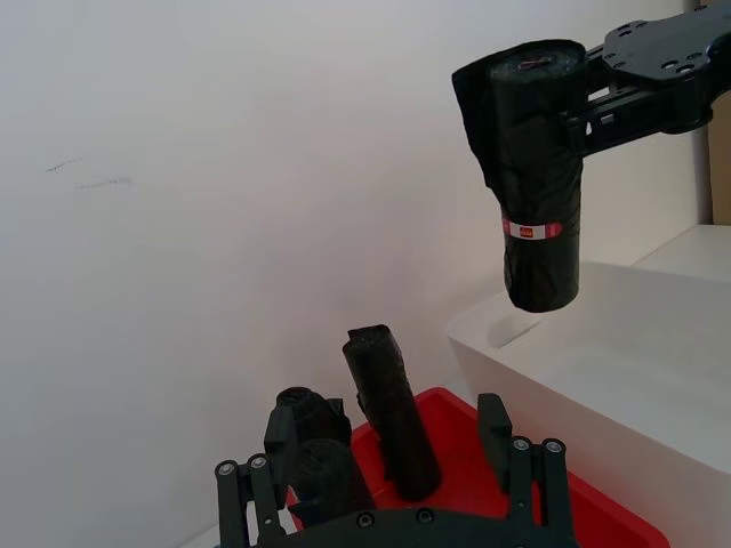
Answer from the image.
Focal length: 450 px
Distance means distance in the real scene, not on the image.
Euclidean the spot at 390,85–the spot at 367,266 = 20.0 centimeters
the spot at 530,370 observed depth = 50.7 centimeters
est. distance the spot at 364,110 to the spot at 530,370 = 34.1 centimeters
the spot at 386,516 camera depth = 11.6 centimeters
